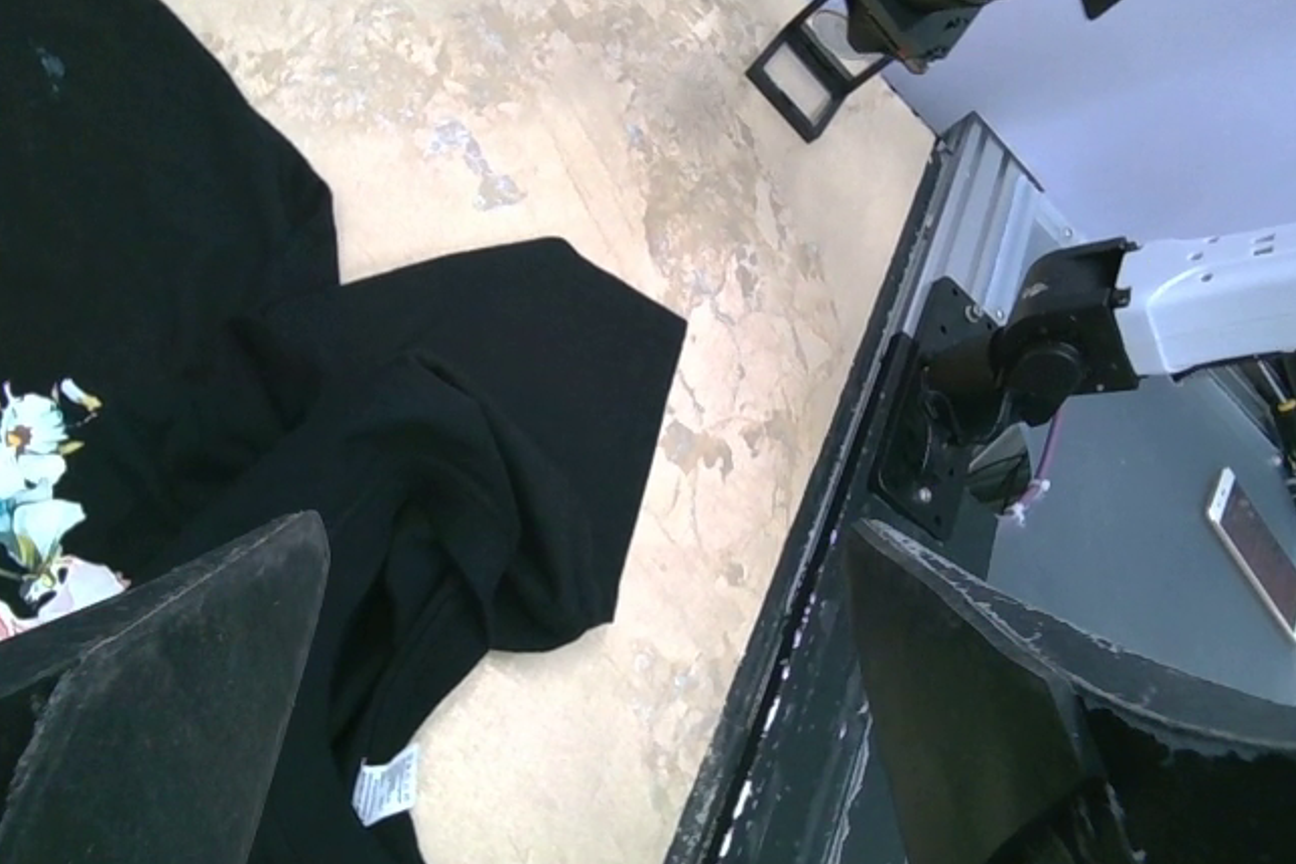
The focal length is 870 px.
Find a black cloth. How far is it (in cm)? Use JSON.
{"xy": [47, 224], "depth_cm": 33.9}
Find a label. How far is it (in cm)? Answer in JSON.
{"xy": [385, 788], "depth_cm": 32.2}
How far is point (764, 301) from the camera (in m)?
0.55
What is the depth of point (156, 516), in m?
0.33
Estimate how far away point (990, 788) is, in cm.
8.9
